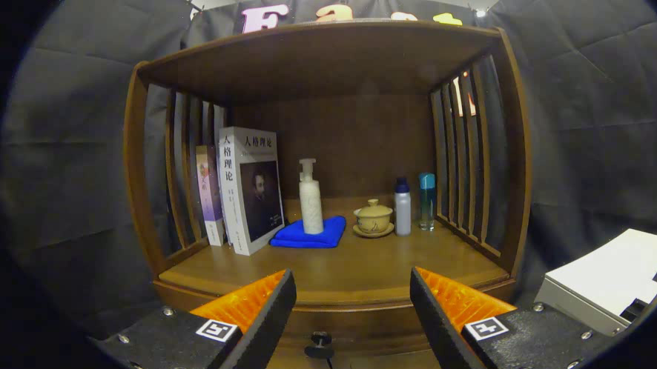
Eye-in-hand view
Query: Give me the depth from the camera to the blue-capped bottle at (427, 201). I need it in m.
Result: It's 0.488 meters away.
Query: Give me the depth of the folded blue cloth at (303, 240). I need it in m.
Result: It's 0.468 meters away.
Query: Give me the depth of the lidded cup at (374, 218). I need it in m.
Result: It's 0.473 meters away.
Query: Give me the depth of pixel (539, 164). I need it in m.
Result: It's 0.750 meters away.
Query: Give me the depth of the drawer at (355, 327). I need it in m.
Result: It's 0.260 meters away.
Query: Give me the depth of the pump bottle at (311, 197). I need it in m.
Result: It's 0.506 meters away.
